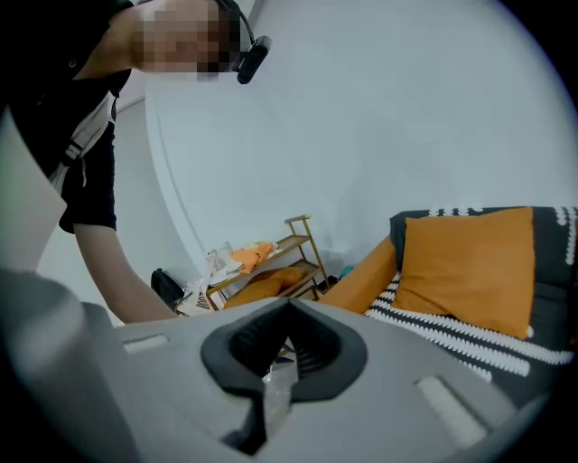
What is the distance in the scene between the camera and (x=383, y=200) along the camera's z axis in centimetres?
68.1

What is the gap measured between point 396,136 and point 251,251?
37.13 inches

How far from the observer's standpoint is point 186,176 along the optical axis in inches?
31.87

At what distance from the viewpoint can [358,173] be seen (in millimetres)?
746

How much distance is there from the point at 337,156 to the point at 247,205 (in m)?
0.726

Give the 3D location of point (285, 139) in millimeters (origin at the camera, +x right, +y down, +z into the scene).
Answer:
(-31, -803, 1106)

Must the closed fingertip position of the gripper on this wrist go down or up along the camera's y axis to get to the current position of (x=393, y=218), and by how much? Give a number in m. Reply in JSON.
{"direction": "up", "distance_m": 0.109}

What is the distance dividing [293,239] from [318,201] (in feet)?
1.467

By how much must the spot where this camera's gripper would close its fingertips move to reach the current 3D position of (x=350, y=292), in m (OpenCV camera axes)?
(0.237, 0.186, 0.351)

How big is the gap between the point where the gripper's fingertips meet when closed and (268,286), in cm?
66.8

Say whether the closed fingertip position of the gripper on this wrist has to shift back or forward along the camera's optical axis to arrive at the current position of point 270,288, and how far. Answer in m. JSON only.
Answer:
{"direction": "forward", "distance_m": 0.593}

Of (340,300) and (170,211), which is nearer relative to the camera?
(340,300)

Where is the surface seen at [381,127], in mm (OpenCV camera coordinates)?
(461, -507, 509)

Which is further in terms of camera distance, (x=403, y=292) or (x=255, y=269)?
(x=255, y=269)

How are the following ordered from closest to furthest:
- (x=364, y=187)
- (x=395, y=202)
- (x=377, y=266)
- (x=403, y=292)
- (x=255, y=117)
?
(x=403, y=292), (x=377, y=266), (x=395, y=202), (x=364, y=187), (x=255, y=117)

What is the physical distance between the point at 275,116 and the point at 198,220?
44.67 inches

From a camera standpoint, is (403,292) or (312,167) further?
(312,167)

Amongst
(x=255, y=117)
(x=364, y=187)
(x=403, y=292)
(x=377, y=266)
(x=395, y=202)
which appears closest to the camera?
(x=403, y=292)

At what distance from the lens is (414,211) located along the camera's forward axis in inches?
21.15

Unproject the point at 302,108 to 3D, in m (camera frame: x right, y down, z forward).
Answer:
(0.098, -0.921, 0.841)

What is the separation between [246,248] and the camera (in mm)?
807

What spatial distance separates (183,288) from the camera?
36.10 inches

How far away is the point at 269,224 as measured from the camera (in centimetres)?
105.6

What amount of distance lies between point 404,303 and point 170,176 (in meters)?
1.491

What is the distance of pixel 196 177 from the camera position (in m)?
0.839

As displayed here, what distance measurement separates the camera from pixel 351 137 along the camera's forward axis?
678 millimetres

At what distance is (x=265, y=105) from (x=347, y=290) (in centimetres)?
157.8
